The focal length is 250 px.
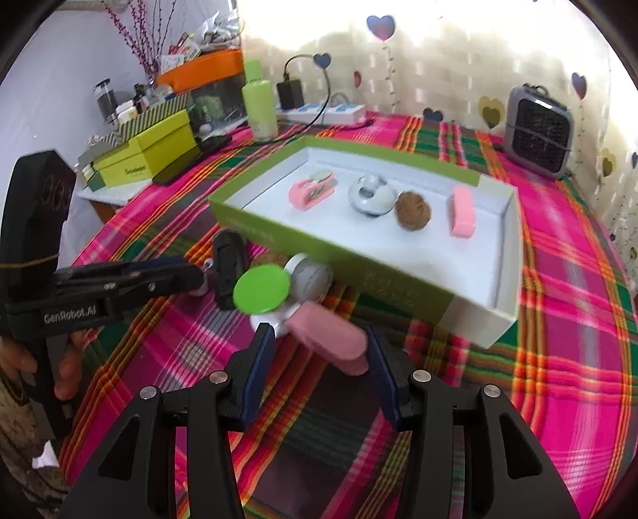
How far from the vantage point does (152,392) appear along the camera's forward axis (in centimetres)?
6.0

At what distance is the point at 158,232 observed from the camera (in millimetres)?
244

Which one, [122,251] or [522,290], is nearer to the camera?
[522,290]

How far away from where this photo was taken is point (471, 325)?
4.45 inches

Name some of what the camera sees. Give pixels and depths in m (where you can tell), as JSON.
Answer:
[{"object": "small grey heater", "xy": [538, 127]}, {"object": "green-walled white box", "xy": [402, 279], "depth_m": 0.123}, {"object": "pink block", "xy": [329, 337], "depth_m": 0.114}, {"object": "pink eraser", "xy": [462, 211], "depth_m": 0.166}]

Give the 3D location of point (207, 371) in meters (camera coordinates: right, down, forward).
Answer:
(-0.068, 0.064, 0.132)

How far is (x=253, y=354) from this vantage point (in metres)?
0.087

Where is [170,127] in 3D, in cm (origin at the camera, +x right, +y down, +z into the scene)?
(-30.3, -29.0, 37.9)

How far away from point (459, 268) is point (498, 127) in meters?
0.456

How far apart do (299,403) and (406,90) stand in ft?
1.878

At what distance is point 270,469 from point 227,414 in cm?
6.5

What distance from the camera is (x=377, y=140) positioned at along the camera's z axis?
0.326 metres

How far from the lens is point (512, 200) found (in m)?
0.157

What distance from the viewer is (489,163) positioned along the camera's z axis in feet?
0.871

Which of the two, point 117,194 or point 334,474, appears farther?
point 117,194

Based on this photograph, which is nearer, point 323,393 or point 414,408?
point 414,408

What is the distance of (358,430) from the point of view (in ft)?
0.336

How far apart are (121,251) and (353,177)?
0.296m
